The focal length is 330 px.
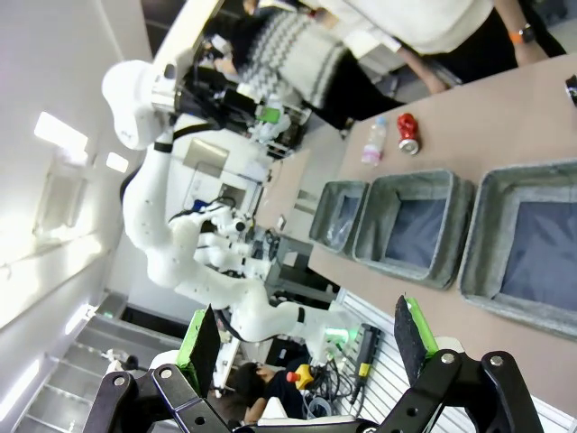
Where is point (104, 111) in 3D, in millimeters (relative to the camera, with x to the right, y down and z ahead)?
(-1879, -1152, 2936)

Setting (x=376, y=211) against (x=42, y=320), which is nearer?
(x=376, y=211)

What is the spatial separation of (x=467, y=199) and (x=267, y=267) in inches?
60.97

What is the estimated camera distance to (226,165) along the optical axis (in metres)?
5.843

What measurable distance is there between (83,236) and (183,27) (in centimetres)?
350.4

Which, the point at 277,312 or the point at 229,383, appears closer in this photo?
the point at 277,312

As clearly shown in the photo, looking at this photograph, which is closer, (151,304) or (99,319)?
(99,319)

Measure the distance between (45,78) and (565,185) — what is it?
101.85 inches

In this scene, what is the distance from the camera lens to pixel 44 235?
7.676 ft

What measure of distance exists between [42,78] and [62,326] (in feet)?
9.592

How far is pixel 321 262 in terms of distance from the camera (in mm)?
1164

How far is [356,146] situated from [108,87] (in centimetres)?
89.9

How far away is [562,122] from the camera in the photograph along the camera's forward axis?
0.414 metres

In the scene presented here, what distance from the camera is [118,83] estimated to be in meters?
0.528

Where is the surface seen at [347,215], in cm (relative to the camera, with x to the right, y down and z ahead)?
(20.2, -2.7, 108.7)

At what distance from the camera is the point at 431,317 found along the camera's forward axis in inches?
23.83

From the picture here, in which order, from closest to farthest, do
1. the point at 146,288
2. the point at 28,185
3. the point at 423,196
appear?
the point at 423,196 < the point at 28,185 < the point at 146,288

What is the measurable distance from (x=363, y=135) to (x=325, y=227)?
0.370m

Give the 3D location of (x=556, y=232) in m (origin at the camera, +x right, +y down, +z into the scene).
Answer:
(0.415, 0.014, 0.387)

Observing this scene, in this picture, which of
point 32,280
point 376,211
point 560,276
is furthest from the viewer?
point 32,280

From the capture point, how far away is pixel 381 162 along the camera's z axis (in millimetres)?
992

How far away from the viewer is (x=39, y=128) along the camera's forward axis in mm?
1808

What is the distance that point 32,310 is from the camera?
2372 mm
